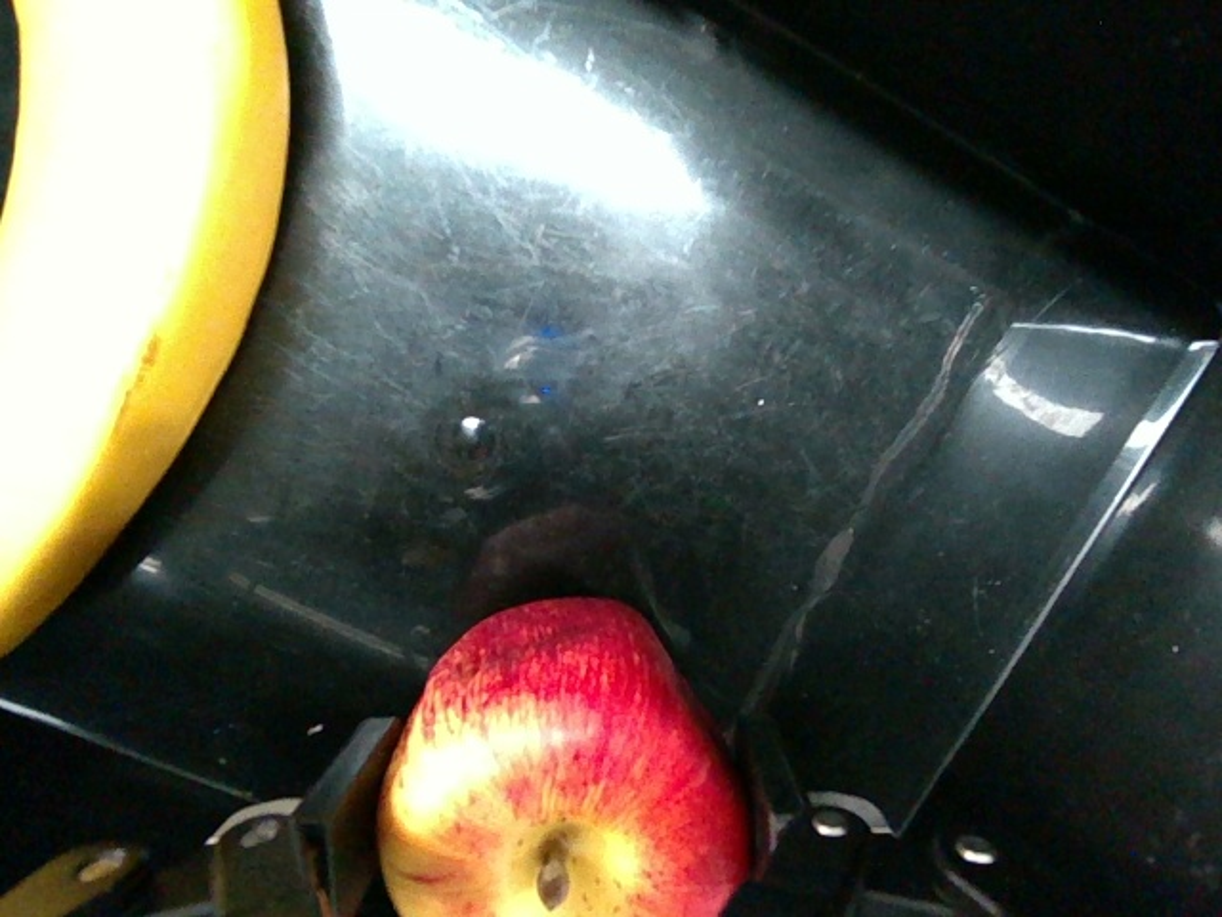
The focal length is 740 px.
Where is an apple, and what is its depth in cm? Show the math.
Pixel: (564, 763)
Endpoints: (394, 757), (726, 757)
Size in pixels = 726 - 394 = 332 px
Physical size ~ 6.1 cm
Depth = focal length * physical size / size in pixels = 740 * 6.1 / 332 = 13.6 cm
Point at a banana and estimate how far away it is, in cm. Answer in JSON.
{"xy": [115, 308], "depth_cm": 12.4}
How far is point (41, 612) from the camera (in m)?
0.149
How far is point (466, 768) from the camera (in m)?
0.127
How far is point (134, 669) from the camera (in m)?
0.179
